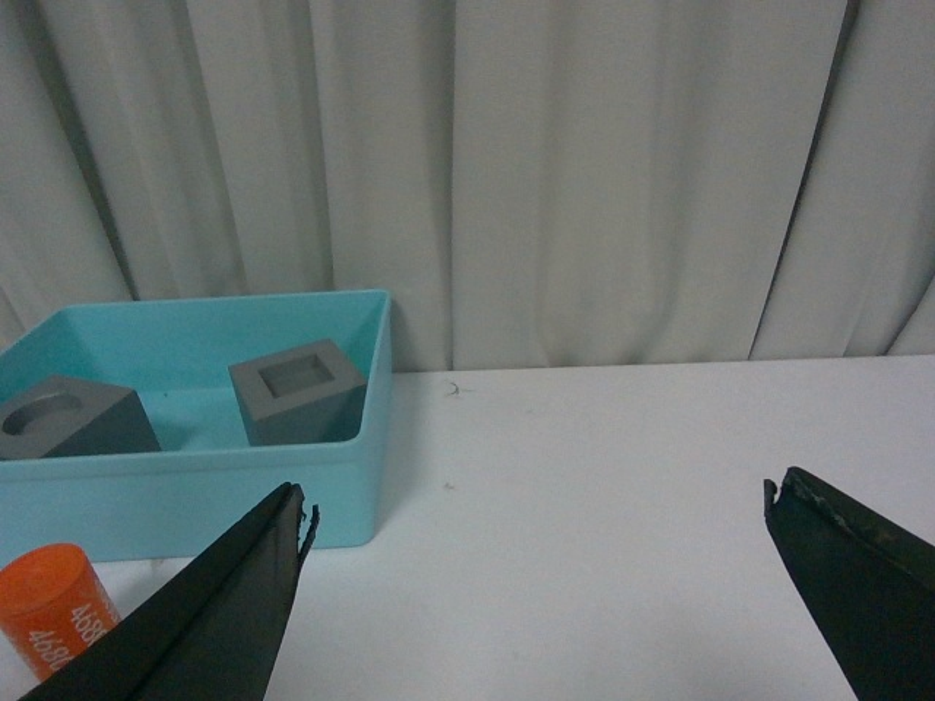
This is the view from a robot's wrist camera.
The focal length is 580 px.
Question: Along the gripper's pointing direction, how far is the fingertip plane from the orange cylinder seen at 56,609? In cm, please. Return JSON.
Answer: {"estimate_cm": 11.7}

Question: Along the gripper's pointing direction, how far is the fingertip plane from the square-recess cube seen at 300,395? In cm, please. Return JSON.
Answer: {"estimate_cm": 29.4}

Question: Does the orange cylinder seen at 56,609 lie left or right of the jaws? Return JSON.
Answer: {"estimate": "left"}

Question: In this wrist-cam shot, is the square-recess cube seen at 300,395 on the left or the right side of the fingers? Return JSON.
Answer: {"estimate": "left"}

